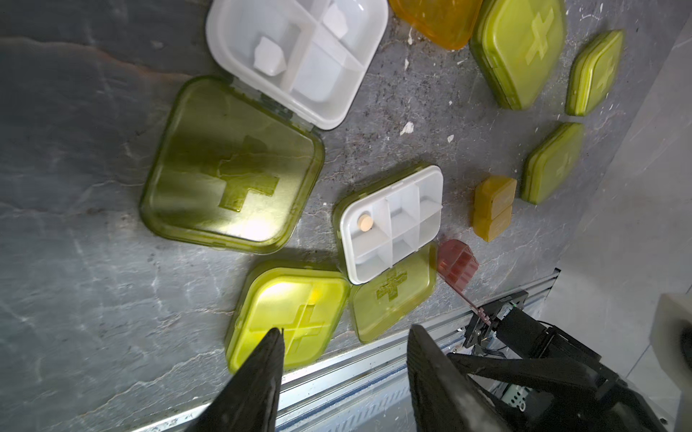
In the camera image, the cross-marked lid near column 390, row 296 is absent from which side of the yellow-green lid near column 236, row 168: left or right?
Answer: Left.
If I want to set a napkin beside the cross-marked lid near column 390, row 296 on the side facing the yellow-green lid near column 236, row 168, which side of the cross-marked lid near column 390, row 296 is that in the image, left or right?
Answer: Left.
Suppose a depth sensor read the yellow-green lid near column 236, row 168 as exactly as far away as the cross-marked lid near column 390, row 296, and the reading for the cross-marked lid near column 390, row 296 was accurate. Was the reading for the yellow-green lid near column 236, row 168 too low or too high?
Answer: Too high.
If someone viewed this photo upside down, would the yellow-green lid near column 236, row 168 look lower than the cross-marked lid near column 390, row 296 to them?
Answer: Yes.
